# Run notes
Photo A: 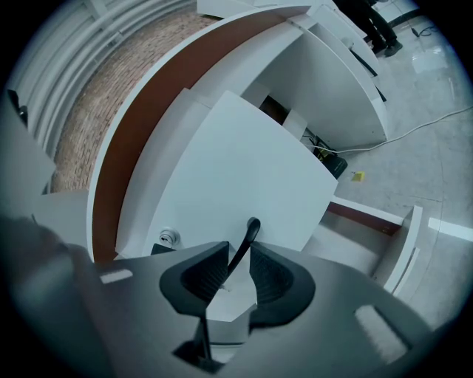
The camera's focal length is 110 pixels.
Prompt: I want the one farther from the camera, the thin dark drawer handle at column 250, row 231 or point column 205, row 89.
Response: point column 205, row 89

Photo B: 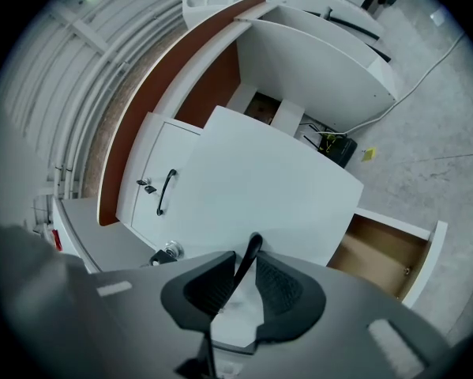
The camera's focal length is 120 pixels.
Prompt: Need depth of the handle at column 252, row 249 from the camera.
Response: 101 mm

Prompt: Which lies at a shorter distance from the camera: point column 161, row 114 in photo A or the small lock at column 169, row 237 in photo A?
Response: the small lock at column 169, row 237 in photo A

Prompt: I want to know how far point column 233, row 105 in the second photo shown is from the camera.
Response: 646 mm

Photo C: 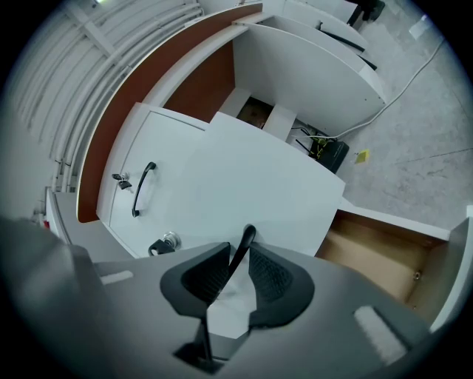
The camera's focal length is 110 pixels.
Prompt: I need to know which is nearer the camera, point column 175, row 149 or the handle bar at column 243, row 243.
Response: the handle bar at column 243, row 243

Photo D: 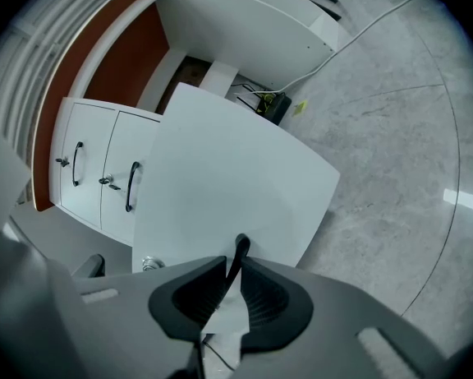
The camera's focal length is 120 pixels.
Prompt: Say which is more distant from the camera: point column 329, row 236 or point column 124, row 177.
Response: point column 124, row 177

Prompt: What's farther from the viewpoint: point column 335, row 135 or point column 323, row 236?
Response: point column 335, row 135

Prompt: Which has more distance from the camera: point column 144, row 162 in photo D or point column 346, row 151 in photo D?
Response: point column 144, row 162 in photo D

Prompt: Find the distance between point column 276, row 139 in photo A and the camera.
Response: 97 mm

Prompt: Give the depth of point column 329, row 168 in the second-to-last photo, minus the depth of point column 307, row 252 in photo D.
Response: 255 mm

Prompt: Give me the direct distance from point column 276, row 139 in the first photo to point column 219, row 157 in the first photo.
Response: 55 mm

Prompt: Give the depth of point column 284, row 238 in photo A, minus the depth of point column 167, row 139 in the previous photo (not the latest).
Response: -63 mm

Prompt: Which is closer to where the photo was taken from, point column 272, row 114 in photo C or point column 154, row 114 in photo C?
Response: point column 154, row 114 in photo C

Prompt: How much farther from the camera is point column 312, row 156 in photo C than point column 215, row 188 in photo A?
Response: 542 mm

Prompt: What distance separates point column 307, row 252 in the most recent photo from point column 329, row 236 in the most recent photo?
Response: 54 mm

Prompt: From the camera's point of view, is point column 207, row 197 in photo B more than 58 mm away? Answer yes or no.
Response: yes

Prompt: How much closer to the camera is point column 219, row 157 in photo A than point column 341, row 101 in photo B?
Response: 272 mm

